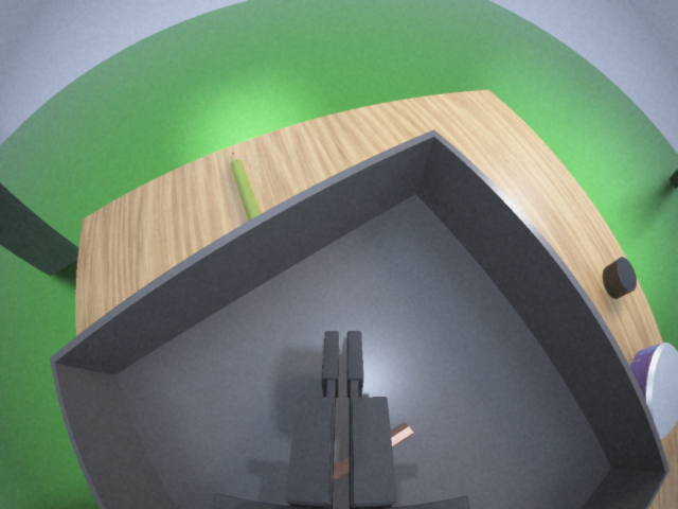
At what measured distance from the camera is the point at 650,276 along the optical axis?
815mm

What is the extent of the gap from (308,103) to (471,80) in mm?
1076

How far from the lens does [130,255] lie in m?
0.193

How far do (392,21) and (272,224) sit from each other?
2785mm

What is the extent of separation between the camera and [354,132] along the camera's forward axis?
0.802 ft

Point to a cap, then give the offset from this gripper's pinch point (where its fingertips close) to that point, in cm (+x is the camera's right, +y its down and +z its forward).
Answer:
[619,278], offset (23.5, -2.5, 1.3)

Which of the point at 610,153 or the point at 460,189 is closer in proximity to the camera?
the point at 460,189

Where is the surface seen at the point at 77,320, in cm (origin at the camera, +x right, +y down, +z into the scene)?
(-22.9, 5.8, 16.6)

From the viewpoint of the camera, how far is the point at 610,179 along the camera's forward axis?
1.087 meters

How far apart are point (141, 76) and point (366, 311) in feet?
9.167

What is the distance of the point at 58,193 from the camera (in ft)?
3.678

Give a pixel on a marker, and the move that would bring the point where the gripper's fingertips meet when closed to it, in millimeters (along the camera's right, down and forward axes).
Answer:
[244,188], offset (-75, -96, 63)

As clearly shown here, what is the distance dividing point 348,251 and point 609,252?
0.854 feet

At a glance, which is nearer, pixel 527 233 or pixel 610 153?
pixel 527 233

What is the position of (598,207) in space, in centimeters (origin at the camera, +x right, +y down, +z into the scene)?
(132.4, -24.1, 99.2)

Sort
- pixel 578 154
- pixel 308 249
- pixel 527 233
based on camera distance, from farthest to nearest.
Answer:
pixel 578 154
pixel 308 249
pixel 527 233

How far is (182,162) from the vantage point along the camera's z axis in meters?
1.119

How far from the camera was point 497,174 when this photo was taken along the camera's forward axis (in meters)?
0.222

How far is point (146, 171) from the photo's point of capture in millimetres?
1115

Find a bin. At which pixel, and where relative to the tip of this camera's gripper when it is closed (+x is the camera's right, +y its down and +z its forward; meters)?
(432,345), offset (0.055, 0.010, 0.018)
